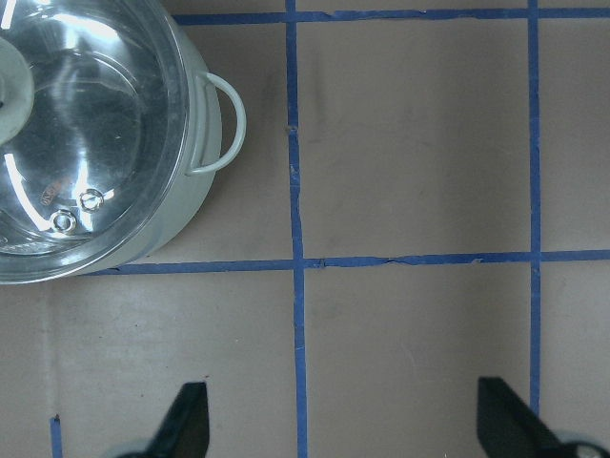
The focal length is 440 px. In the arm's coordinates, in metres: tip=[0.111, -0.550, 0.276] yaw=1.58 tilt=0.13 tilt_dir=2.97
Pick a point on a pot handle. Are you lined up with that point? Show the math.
Pot handle: pixel (221, 85)
Going straight down, the gripper lands at: (314, 291)
Error right in the image ≈ -0.064 m
Error up in the image ≈ 0.160 m
Image right, in the arm's axes = (cos(yaw), sin(yaw)) = (cos(1.58), sin(1.58)) = (-0.009, 1.000)
Image up, in the arm's axes = (-sin(yaw), cos(yaw)) = (-1.000, -0.009)
Move = error right * image right + error up * image up = -0.064 * (-0.009, 1.000) + 0.160 * (-1.000, -0.009) = (-0.159, -0.065) m
Target = tip + move = (0.111, -0.550) + (-0.159, -0.065) = (-0.048, -0.615) m
Length of the move = sqrt((-0.159)^2 + (-0.065)^2) = 0.172 m
Lined up (within 0.02 m)? 0.172 >= 0.02, so no
